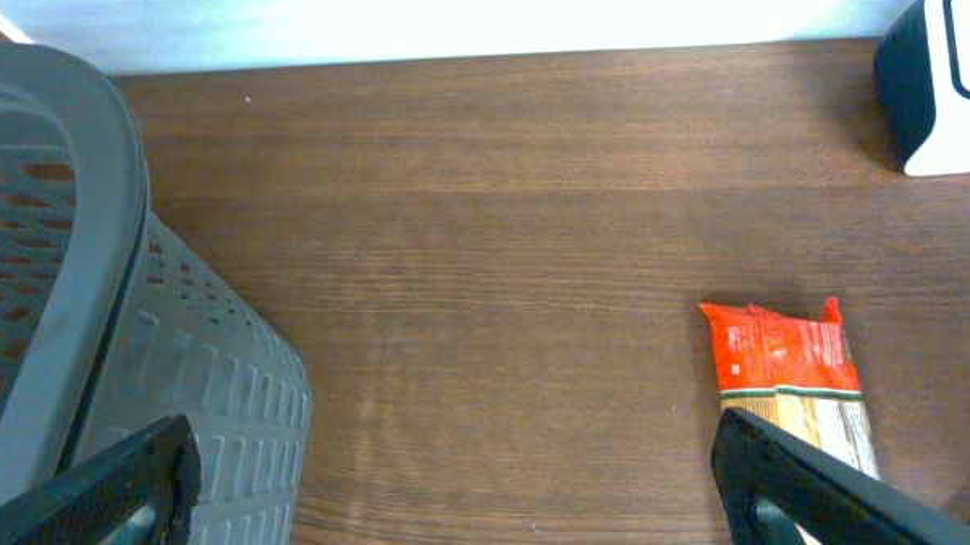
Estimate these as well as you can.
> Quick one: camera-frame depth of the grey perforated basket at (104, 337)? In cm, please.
14.1 cm, roughly.
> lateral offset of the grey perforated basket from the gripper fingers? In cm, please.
Approximately 9.5 cm left.
